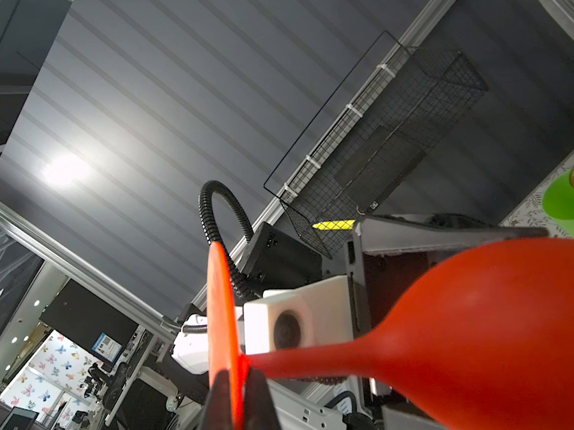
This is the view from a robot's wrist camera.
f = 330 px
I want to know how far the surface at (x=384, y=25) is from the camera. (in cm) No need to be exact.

Close to 66 centimetres.

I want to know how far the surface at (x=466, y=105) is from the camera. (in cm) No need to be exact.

Close to 72 centimetres.

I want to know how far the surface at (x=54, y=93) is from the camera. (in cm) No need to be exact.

Close to 63 centimetres.

